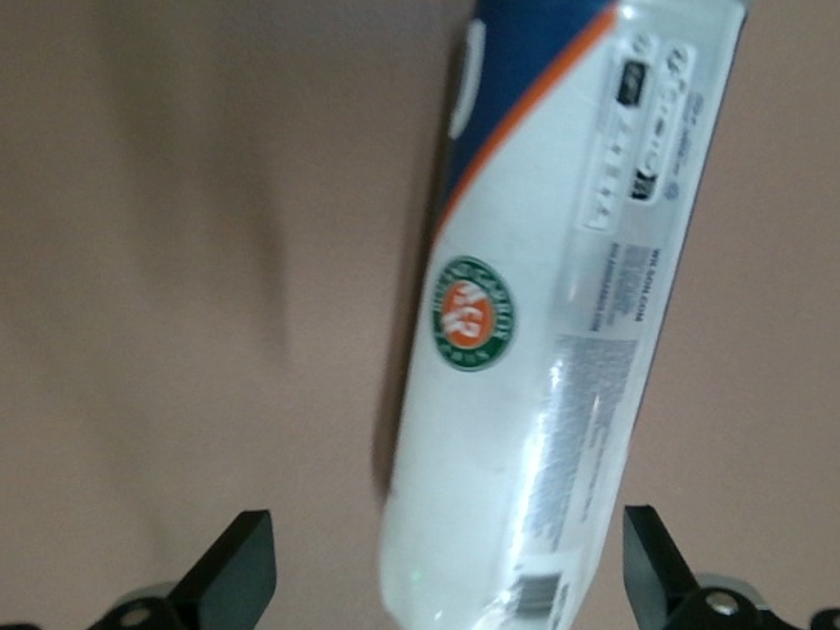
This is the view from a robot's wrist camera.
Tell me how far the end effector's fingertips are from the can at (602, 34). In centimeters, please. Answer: 12.9 cm
